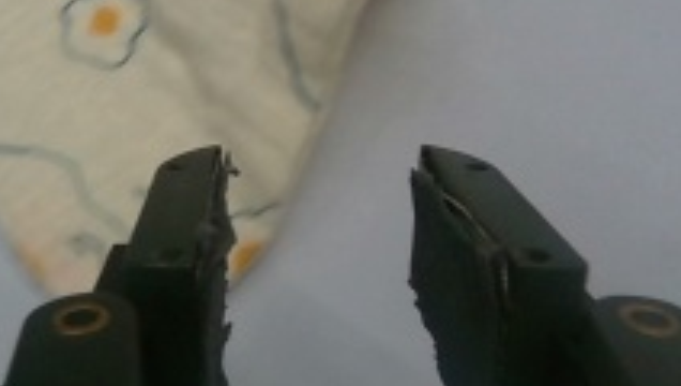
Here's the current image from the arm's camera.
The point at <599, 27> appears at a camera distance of 191 mm.
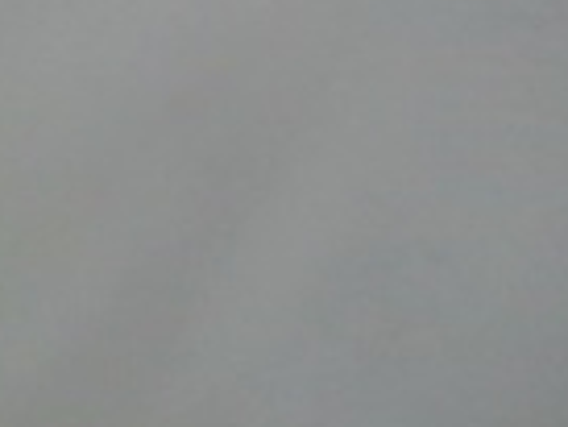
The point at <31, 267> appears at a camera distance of 233 mm.
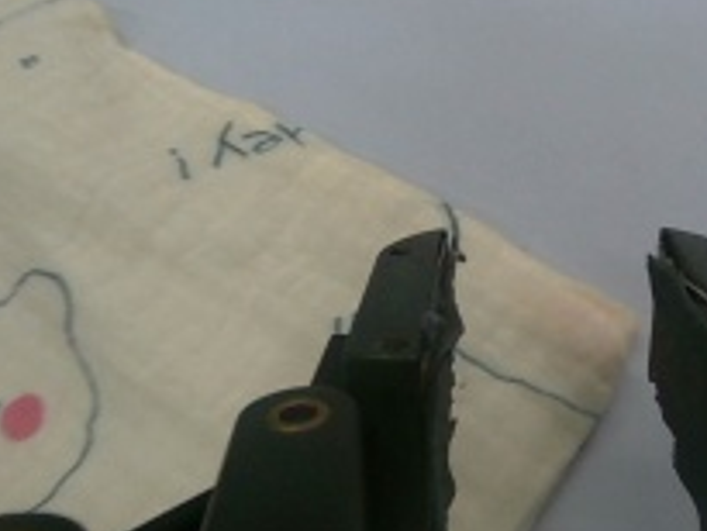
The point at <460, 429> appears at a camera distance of 130 mm.
